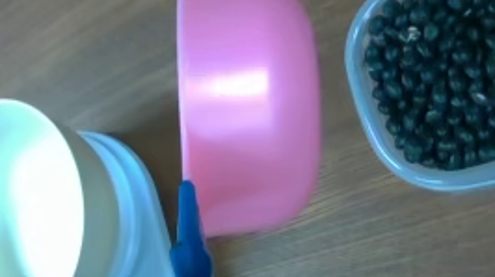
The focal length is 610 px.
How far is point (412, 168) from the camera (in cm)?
29.8
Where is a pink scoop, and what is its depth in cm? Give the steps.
Pixel: (246, 36)
Edge pixels: (179, 103), (319, 97)
Apparent size = sqrt((319 - 179)^2 + (103 - 97)^2) = 140 px
True size ≈ 3.3 cm
Distance from the camera = focal length * true size / apparent size = 610 * 3.3 / 140 = 14.4 cm
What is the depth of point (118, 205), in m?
0.42
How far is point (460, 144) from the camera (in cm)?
29.6
